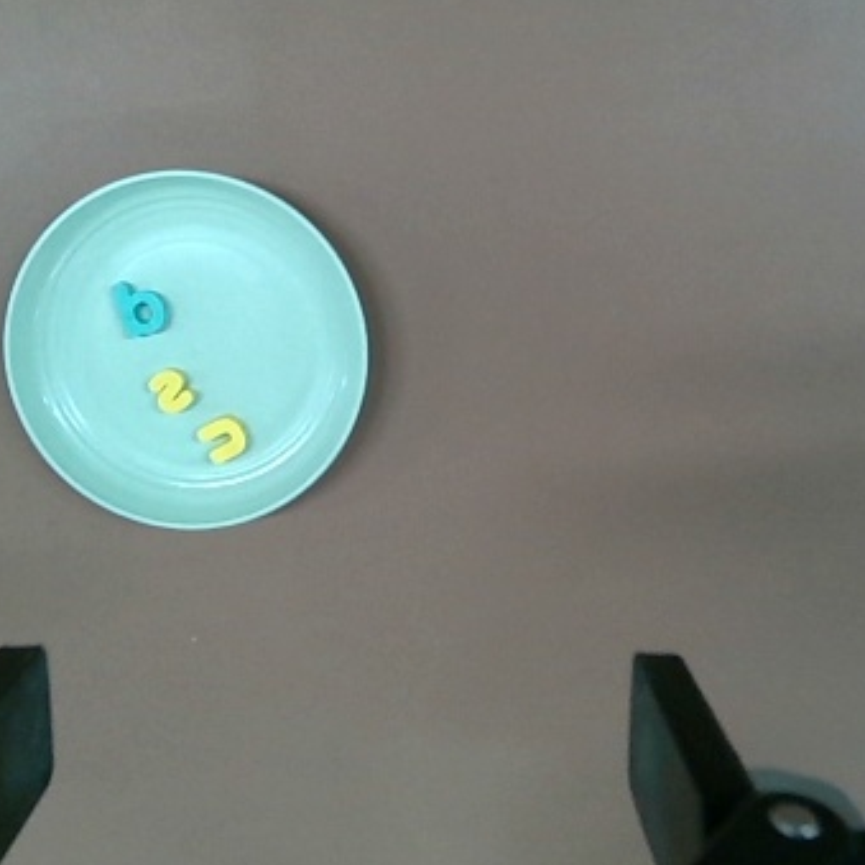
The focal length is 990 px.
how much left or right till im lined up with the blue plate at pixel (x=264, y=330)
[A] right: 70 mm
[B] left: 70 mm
[B]
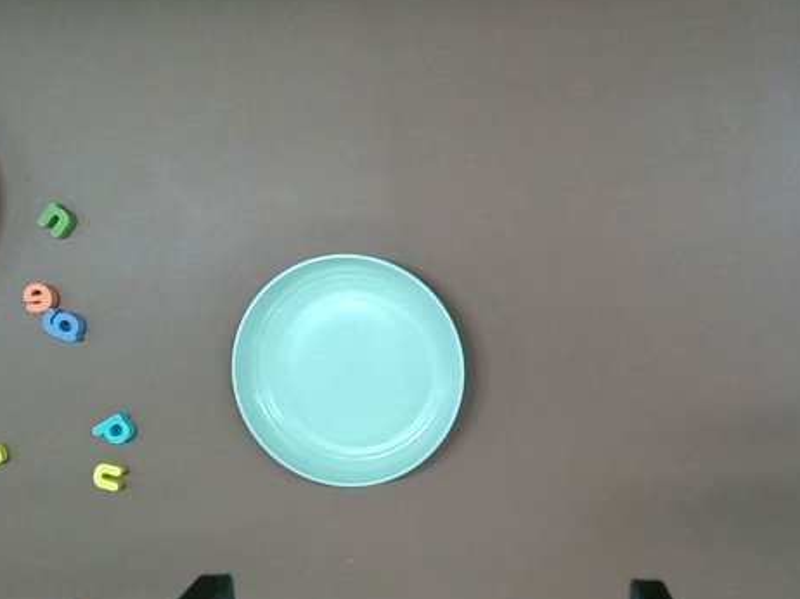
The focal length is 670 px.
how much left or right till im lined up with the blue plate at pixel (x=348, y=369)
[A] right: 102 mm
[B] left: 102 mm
[B]
